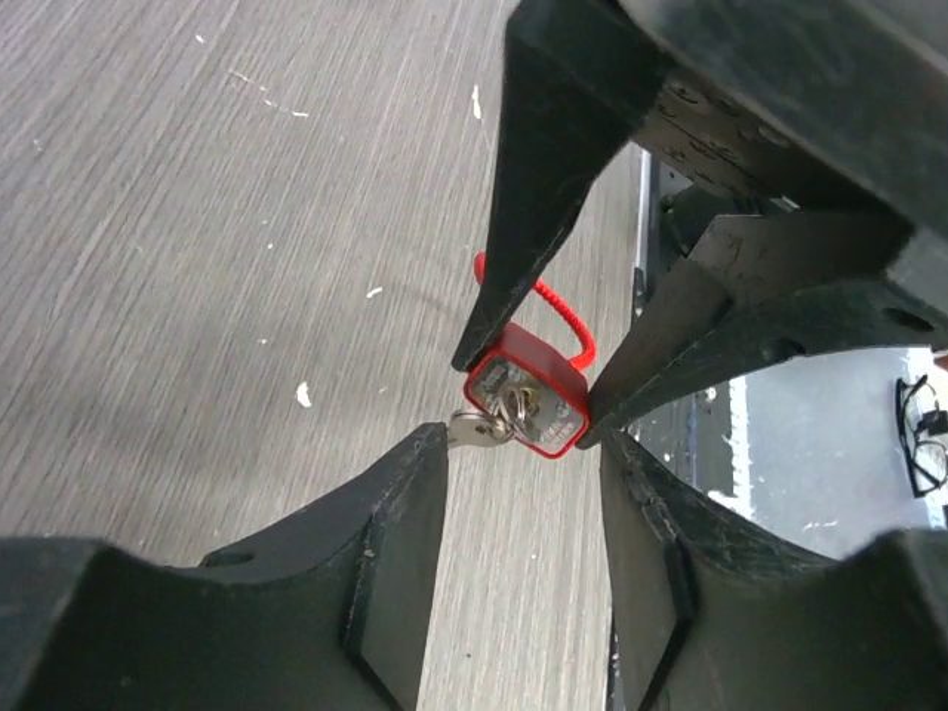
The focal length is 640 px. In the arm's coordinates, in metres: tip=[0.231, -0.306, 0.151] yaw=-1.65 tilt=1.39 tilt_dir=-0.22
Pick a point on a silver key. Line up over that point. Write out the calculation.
Silver key: at (477, 430)
Spot straight below the gripper: (518, 436)
Offset right in the image ≈ 0.001 m
Offset up in the image ≈ 0.008 m
Image right, in the arm's axes = (cos(yaw), sin(yaw)) = (cos(-1.65), sin(-1.65)) = (-0.079, -0.997)
Image up, in the arm's axes = (-sin(yaw), cos(yaw)) = (0.997, -0.079)
Move = offset right × image right + offset up × image up = 0.001 × (-0.079, -0.997) + 0.008 × (0.997, -0.079) = (0.008, -0.002) m
Goal = tip + move = (0.231, -0.306) + (0.008, -0.002) = (0.239, -0.308) m
Distance to move = √(0.008² + (-0.002)²) = 0.008 m
Lined up to begin with (within 0.02 m)? 0.008 < 0.02, so yes
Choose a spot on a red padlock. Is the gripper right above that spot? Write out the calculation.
Red padlock: at (525, 374)
Spot straight below the gripper: (518, 436)
Offset right in the image ≈ 0.008 m
Offset up in the image ≈ 0.022 m
Image right, in the arm's axes = (cos(yaw), sin(yaw)) = (cos(-1.65), sin(-1.65)) = (-0.079, -0.997)
Image up, in the arm's axes = (-sin(yaw), cos(yaw)) = (0.997, -0.079)
Move = offset right × image right + offset up × image up = 0.008 × (-0.079, -0.997) + 0.022 × (0.997, -0.079) = (0.021, -0.010) m
Goal = tip + move = (0.231, -0.306) + (0.021, -0.010) = (0.252, -0.316) m
Distance to move = √(0.021² + (-0.010)²) = 0.023 m
Lined up (within 0.02 m)? 0.023 ≥ 0.02, so no
